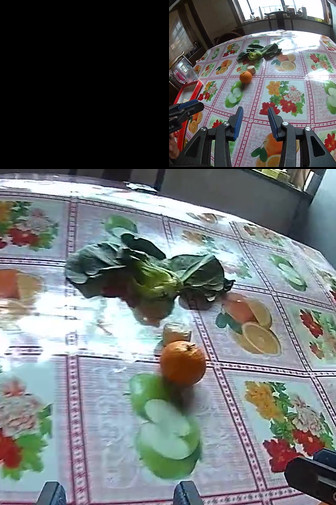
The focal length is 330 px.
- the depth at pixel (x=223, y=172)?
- 147.4 centimetres
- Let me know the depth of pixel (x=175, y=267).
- 36.9 centimetres
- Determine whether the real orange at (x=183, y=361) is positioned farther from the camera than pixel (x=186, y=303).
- nope
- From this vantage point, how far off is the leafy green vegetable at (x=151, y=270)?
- 30.8 centimetres
